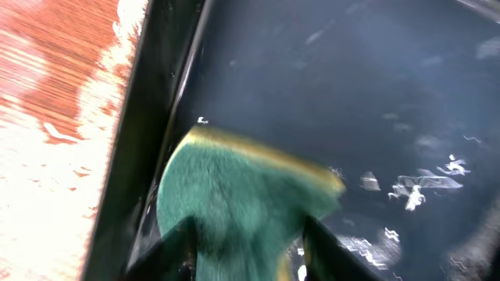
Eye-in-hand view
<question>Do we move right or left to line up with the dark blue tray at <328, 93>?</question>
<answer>Right, judging by the image.</answer>
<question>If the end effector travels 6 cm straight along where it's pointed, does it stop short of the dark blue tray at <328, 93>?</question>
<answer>no</answer>
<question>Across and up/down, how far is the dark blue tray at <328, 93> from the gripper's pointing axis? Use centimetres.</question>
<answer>Shift 3.6 cm right and 4.1 cm up.</answer>
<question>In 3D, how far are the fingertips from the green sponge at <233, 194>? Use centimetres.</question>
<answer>1.6 cm, roughly.</answer>
